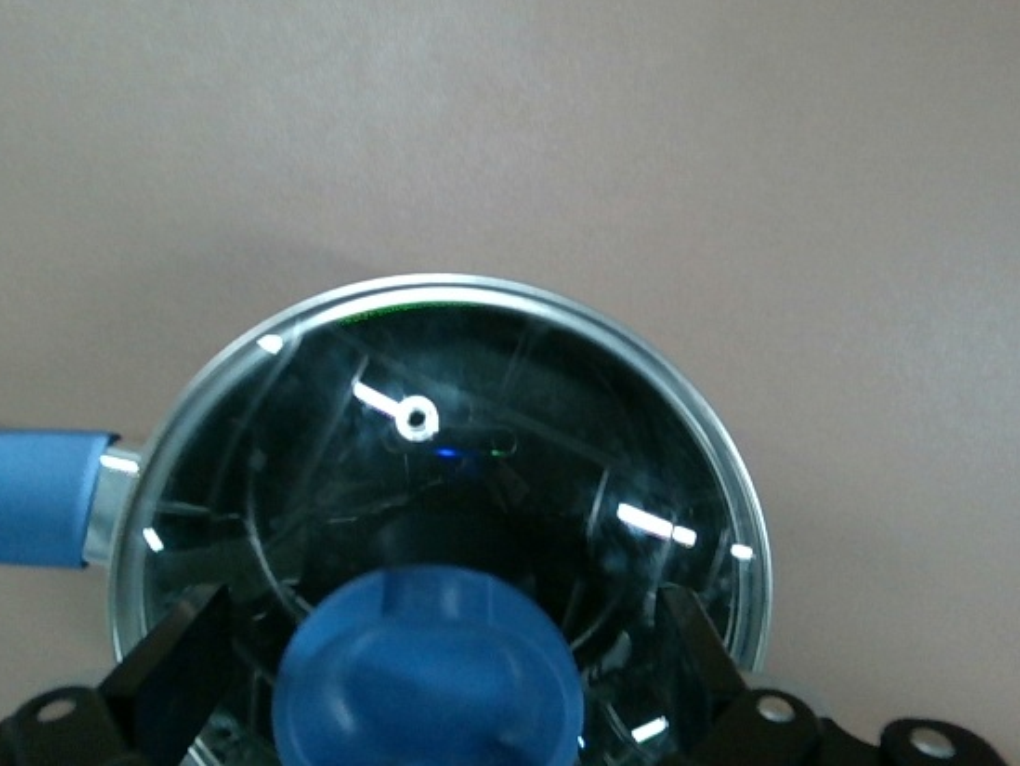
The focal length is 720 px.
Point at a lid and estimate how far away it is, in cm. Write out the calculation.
Pixel: (474, 422)
Edges: (125, 519), (760, 519)
Apparent span = 760 − 125 = 635 px
Physical span ≈ 15.9 cm
Distance = focal length × physical span ÷ apparent span = 720 × 15.9 ÷ 635 = 18.0 cm
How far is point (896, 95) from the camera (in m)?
0.255
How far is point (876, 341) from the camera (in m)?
0.265
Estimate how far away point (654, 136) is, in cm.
25.5
